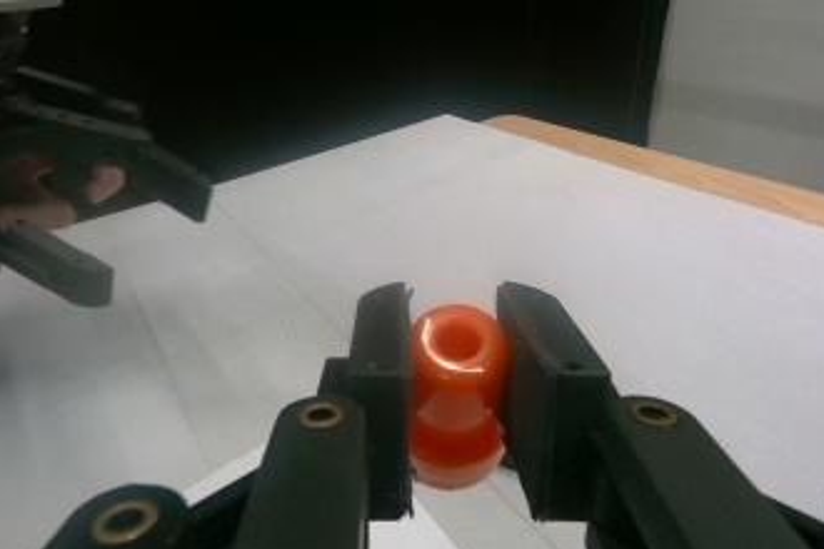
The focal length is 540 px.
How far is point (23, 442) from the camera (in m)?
0.27
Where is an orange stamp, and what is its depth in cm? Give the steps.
Location: (453, 390)
Edges: (457, 488), (461, 306)
Span in pixels = √((461 - 457)² + (488 - 306)²) = 182 px
True span ≈ 3.3 cm
Depth = focal length × true span / span in pixels = 540 × 3.3 / 182 = 9.8 cm
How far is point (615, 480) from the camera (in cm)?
6.6
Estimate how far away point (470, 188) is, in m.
0.46
